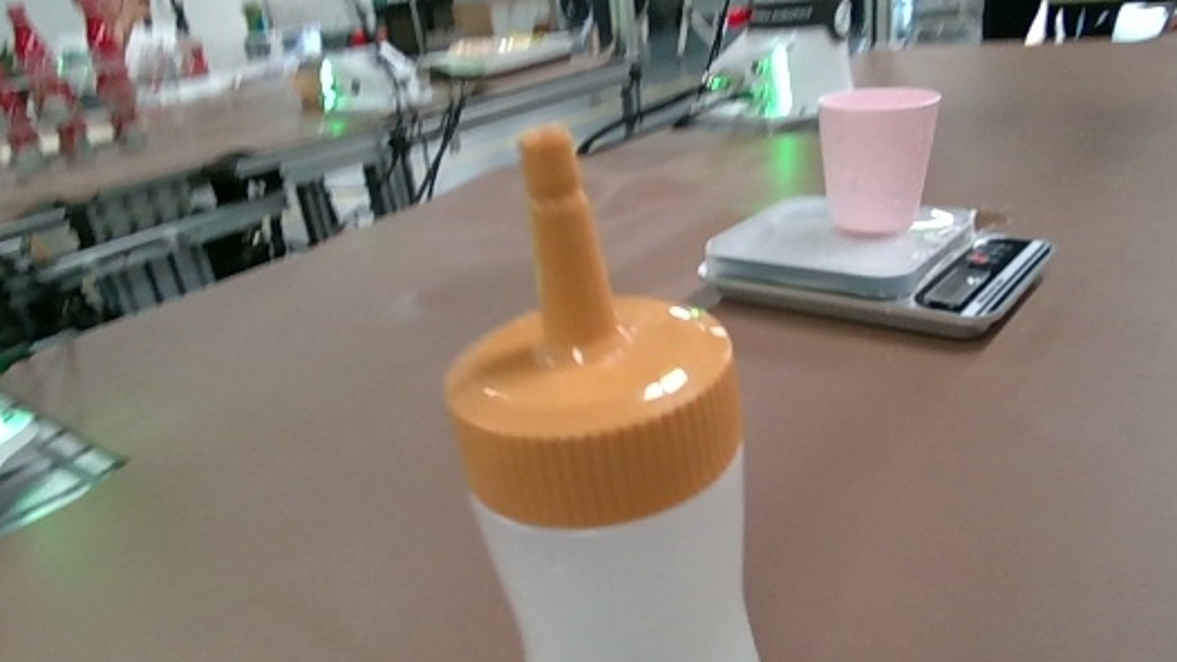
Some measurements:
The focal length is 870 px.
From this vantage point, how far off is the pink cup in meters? Approx. 0.529 m.
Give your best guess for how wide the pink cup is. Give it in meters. Approx. 0.064 m.
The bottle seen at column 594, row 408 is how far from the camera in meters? Approx. 0.138 m.
